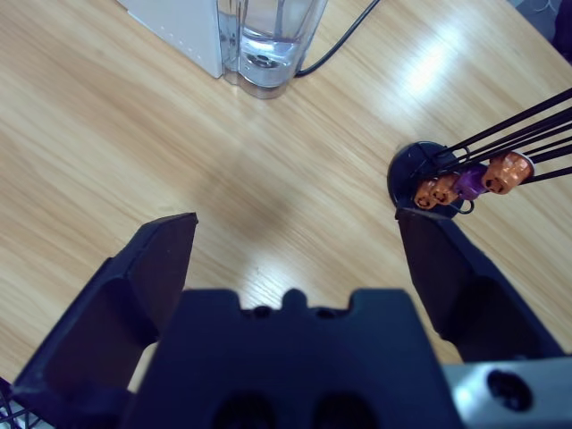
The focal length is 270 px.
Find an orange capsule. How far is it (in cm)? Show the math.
Location: (509, 169)
Endpoints: (496, 158), (516, 185)
Size in the image = sqrt((516 - 496)^2 + (185 - 158)^2) = 34 px
Physical size ≈ 2.7 cm
Distance = focal length * physical size / size in the image = 270 * 2.7 / 34 = 21.4 cm
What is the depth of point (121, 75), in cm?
28.7
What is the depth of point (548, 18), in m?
1.40
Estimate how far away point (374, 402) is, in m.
0.04
